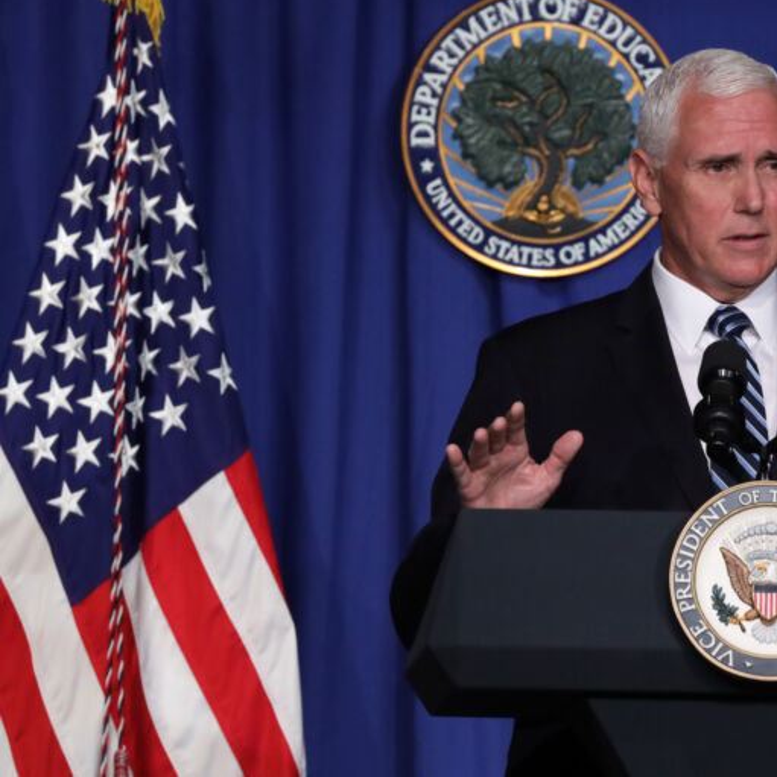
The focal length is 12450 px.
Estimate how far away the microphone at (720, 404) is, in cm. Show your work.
Edge pixels: (715, 341), (727, 468)
True size across the line of sight ≈ 12.2 cm
Size in pixels = √((727 − 715)² + (468 − 341)²) = 128 px
Distance = focal length × true size / size in pixels = 12450 × 12.2 / 128 = 1186.6 cm
